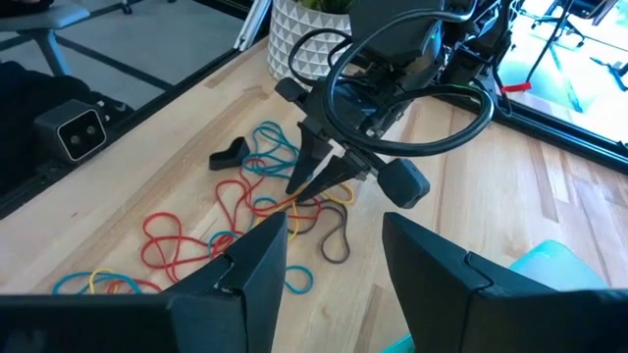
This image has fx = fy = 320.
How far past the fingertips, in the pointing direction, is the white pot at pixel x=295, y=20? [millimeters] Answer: 377 millimeters
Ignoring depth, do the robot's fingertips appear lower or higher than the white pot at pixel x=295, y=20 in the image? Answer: lower
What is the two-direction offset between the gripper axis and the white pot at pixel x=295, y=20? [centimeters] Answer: 3.4 centimeters to the left, 9.9 centimeters up
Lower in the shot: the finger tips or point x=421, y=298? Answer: point x=421, y=298
